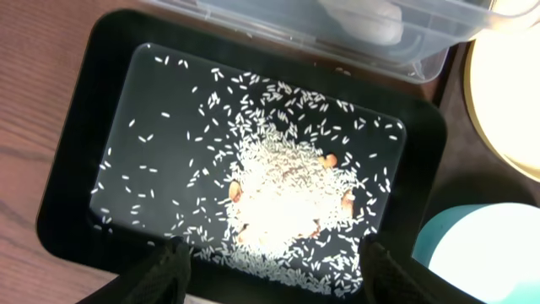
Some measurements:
How far forward is the black tray at column 84, row 110, measured from the fingertips along where the gripper points? Tell me briefly. About 12.7cm along the axis.
To get my fingers lined up with the black tray at column 84, row 110, which way and how far do I move sideways? Reply in plain English. Roughly 14.1cm to the left for the black tray at column 84, row 110.
To aim at the black tray at column 84, row 110, must I shift up or down in what my camera sees? Answer in a sentence. It's up.
